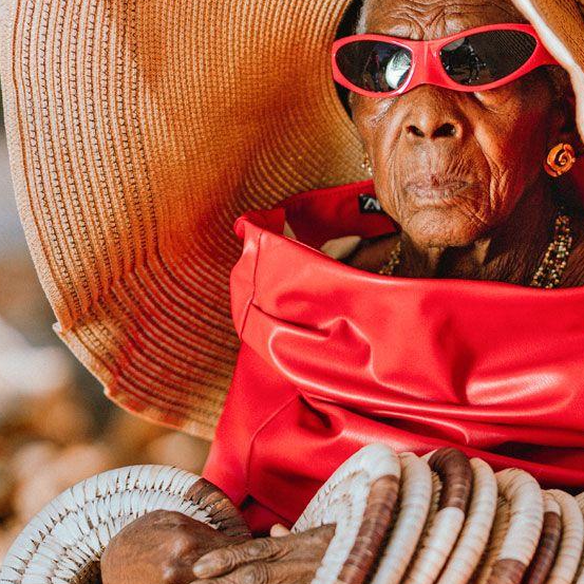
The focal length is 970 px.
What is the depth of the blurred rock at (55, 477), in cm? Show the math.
Edges: (14, 511), (109, 450)
True span ≈ 38.0 cm
Span in pixels = √((109 - 14)² + (511 - 450)²) = 113 px
Distance from the camera = focal length × true span / span in pixels = 970 × 38.0 / 113 = 326.2 cm
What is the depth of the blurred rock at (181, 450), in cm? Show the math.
Edges: (149, 444), (207, 457)
True span ≈ 20.9 cm
Span in pixels = √((207 - 149)² + (457 - 444)²) = 59 px
Distance from the camera = focal length × true span / span in pixels = 970 × 20.9 / 59 = 343.6 cm
